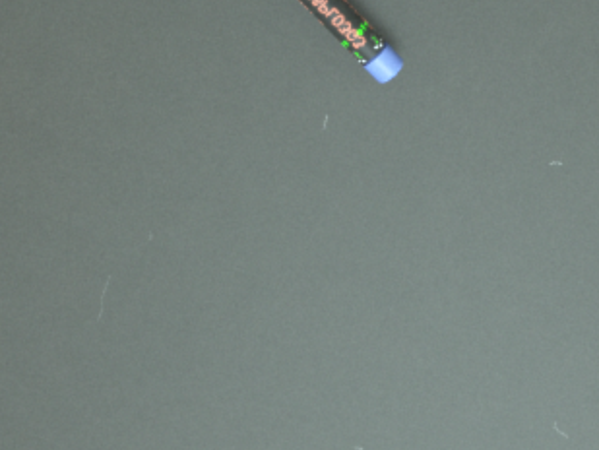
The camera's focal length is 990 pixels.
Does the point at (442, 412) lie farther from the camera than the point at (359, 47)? yes
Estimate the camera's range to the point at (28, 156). 0.337 metres
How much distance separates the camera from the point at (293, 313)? 0.367 metres
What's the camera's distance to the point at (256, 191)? 0.346 metres
